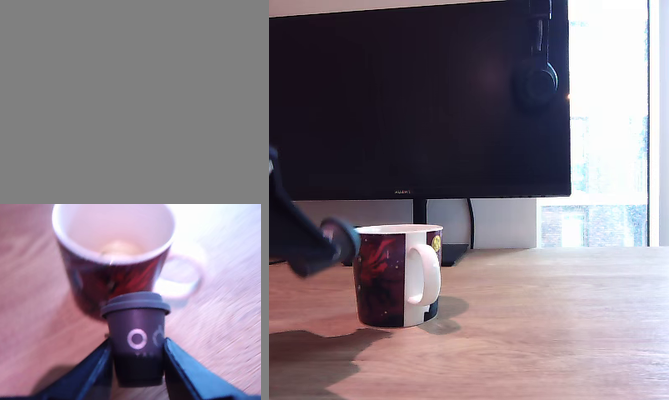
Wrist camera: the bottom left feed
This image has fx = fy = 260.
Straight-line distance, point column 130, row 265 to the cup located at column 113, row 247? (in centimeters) 8.2 cm
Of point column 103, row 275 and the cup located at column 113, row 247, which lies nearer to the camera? point column 103, row 275
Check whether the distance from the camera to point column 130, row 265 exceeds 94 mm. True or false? true
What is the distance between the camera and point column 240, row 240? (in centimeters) 29.1 cm
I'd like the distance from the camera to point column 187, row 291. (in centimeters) 20.3 cm
